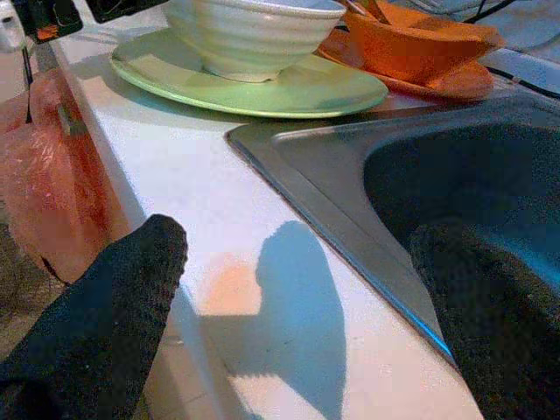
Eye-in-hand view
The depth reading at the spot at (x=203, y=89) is 10.2 in.
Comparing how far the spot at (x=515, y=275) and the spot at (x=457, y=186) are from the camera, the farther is the spot at (x=457, y=186).
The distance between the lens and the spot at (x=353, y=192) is 7.7 in.
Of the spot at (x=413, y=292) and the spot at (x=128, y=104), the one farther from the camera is the spot at (x=128, y=104).
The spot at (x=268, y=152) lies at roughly 8.4 in from the camera.
